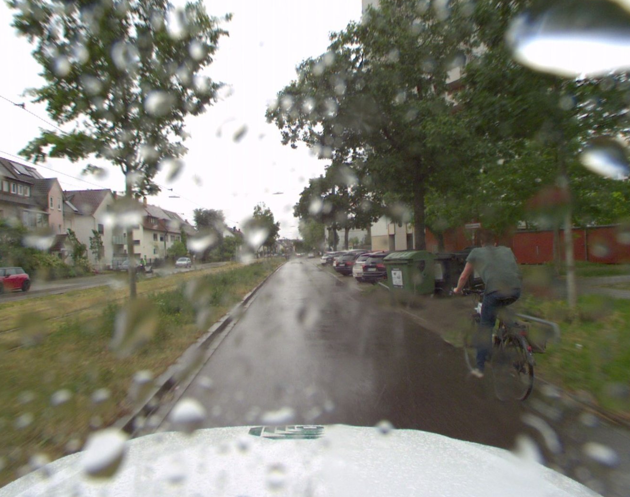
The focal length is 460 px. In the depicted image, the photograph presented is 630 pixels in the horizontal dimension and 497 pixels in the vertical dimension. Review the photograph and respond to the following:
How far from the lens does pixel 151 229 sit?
77.2 meters

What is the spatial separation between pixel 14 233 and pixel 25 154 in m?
30.0

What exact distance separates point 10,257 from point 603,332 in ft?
124

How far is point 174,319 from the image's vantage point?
9399 millimetres

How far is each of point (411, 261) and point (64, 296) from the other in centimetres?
1570

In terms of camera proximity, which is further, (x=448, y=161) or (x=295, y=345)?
(x=448, y=161)

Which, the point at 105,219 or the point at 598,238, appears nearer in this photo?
the point at 598,238

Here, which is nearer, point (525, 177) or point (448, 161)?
point (448, 161)

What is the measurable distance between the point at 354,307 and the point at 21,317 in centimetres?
939

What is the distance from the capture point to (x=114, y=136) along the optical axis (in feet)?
24.7

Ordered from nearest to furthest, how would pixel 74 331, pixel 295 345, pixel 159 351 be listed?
1. pixel 159 351
2. pixel 295 345
3. pixel 74 331

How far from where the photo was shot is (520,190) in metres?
19.5

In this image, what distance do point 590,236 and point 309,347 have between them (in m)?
27.2

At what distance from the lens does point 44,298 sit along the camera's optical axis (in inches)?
727

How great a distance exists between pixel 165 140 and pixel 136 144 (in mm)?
538

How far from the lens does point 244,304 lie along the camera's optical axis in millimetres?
13766

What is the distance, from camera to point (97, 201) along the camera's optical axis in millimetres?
57883

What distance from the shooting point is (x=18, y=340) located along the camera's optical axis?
877 cm

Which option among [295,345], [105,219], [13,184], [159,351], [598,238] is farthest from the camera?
[105,219]

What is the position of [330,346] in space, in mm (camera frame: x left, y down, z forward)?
(-198, 1540, 7344)

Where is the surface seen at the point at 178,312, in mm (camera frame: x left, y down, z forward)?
(3053, 1400, 9937)

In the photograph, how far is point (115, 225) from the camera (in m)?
63.6

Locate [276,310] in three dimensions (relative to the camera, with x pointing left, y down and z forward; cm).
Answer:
(108, 163, 1217)
